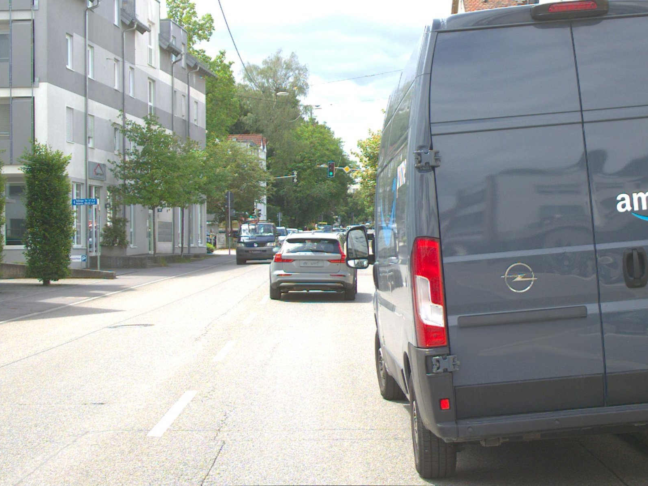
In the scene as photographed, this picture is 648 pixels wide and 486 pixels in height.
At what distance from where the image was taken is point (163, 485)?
8454mm

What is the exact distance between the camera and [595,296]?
24.6 feet

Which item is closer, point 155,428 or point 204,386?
point 155,428

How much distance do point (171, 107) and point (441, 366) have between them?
2541 inches

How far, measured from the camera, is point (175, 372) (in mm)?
15483

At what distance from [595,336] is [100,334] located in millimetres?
14908

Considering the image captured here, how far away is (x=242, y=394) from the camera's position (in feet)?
43.6

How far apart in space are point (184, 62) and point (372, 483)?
67.0 meters

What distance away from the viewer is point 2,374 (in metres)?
15.7

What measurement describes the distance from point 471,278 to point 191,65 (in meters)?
69.7

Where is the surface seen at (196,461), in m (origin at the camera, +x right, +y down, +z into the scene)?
(-0.85, 1.45, 9.26)

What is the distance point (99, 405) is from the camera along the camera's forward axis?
41.5 ft

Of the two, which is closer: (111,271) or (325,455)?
(325,455)

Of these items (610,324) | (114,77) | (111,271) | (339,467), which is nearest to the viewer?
(610,324)

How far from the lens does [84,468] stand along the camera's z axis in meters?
9.07

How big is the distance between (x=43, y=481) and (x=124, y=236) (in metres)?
48.8

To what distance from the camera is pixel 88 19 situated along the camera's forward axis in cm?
5556

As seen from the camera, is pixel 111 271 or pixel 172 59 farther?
pixel 172 59

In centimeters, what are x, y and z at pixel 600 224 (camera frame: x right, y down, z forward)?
(149, -10, 745)

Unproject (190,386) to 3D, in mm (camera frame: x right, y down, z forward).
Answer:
(-1351, 1443, 14036)

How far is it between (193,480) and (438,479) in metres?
1.56

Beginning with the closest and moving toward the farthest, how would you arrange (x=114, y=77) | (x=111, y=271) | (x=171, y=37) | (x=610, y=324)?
(x=610, y=324) < (x=111, y=271) < (x=114, y=77) < (x=171, y=37)

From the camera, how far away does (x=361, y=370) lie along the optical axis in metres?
15.5
